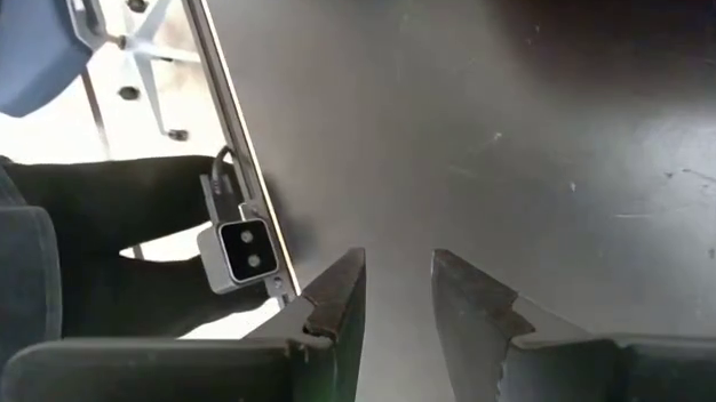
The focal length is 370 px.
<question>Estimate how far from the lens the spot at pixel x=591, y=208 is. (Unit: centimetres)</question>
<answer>20.9 cm</answer>
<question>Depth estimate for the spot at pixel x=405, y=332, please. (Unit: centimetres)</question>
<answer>27.1 cm</answer>
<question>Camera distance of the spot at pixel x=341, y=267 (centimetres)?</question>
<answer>9.0 cm</answer>
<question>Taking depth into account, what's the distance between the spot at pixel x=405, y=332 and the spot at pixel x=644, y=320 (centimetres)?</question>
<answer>14.4 cm</answer>
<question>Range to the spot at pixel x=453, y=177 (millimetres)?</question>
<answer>251 mm</answer>
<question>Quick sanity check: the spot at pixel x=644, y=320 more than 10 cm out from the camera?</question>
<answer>yes</answer>
